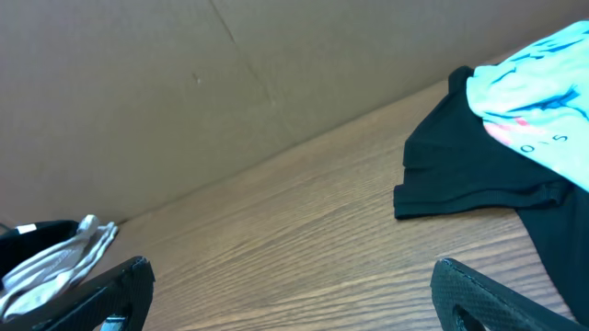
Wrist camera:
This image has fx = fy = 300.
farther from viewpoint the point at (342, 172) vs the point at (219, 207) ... The point at (219, 207)
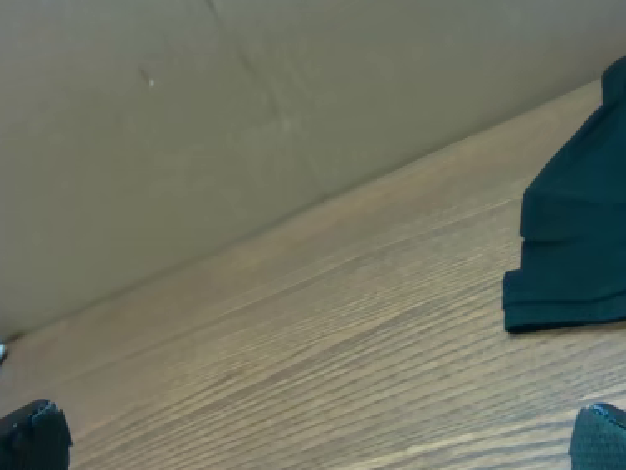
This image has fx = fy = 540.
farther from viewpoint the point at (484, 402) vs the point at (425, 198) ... The point at (425, 198)
